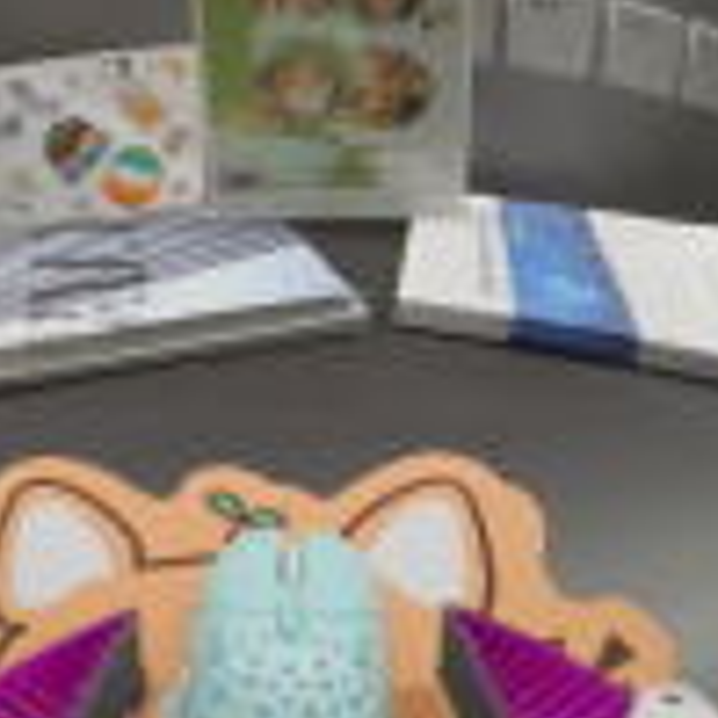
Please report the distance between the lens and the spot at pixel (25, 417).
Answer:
286 mm
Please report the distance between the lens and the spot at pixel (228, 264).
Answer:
423 mm
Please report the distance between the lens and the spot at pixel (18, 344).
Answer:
303 mm
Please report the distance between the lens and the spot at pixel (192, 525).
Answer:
234 mm
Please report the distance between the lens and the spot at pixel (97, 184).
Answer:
495 mm
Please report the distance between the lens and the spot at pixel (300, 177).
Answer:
492 mm
